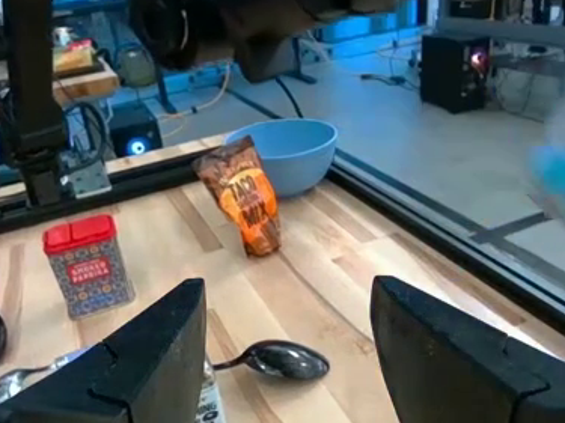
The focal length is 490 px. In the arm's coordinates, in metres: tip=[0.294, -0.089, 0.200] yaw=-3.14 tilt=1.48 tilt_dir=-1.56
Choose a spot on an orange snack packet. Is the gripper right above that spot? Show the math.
Orange snack packet: at (229, 170)
Where the gripper would land: below the image
Error right in the image ≈ -0.051 m
Error up in the image ≈ 0.391 m
Image right, in the arm's axes = (cos(yaw), sin(yaw)) = (cos(-3.14), sin(-3.14)) = (-1.000, -0.002)
Image up, in the arm's axes = (-sin(yaw), cos(yaw)) = (0.002, -1.000)
Move = error right × image right + error up × image up = -0.051 × (-1.000, -0.002) + 0.391 × (0.002, -1.000) = (0.052, -0.391) m
Target = tip + move = (0.294, -0.089) + (0.052, -0.391) = (0.346, -0.480) m
Length of the move = √(0.052² + (-0.391)²) = 0.394 m
Lined up (within 0.02 m)? 0.394 ≥ 0.02, so no
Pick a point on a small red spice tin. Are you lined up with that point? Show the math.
Small red spice tin: at (82, 247)
Where the gripper would land: below the image
Error right in the image ≈ -0.187 m
Error up in the image ≈ 0.298 m
Image right, in the arm's axes = (cos(yaw), sin(yaw)) = (cos(-3.14), sin(-3.14)) = (-1.000, -0.002)
Image up, in the arm's axes = (-sin(yaw), cos(yaw)) = (0.002, -1.000)
Move = error right × image right + error up × image up = -0.187 × (-1.000, -0.002) + 0.298 × (0.002, -1.000) = (0.188, -0.298) m
Target = tip + move = (0.294, -0.089) + (0.188, -0.298) = (0.482, -0.387) m
Length of the move = √(0.188² + (-0.298)²) = 0.352 m
Lined up (within 0.02 m)? 0.352 ≥ 0.02, so no
